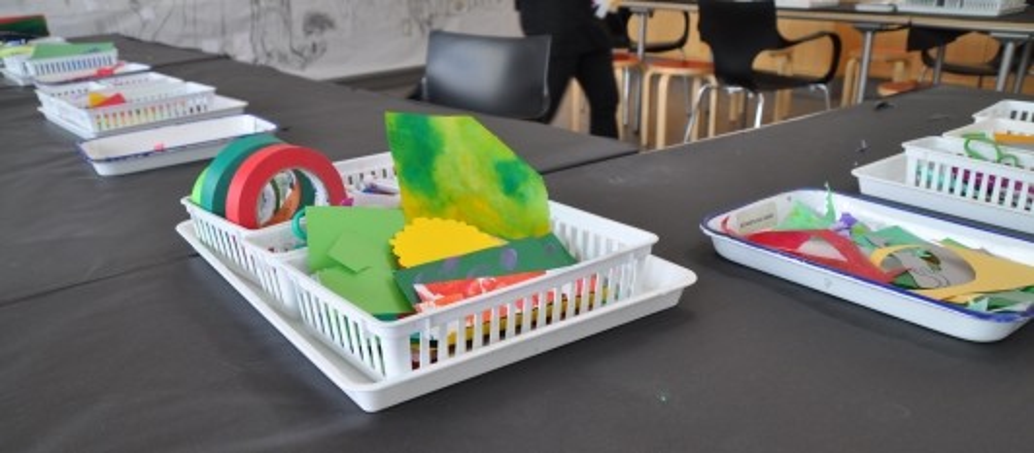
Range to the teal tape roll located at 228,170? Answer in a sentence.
The z-distance from the camera to the teal tape roll located at 228,170 is 1048 mm.
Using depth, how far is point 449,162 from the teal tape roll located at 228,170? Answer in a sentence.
Measured point to point, point 449,162 and the teal tape roll located at 228,170 are 233 mm apart.
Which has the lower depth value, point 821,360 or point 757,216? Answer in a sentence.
From the camera's viewpoint, the closer of point 821,360 and point 757,216 is point 821,360.
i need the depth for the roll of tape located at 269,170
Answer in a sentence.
The distance between the camera and the roll of tape located at 269,170 comes out to 1012 mm.
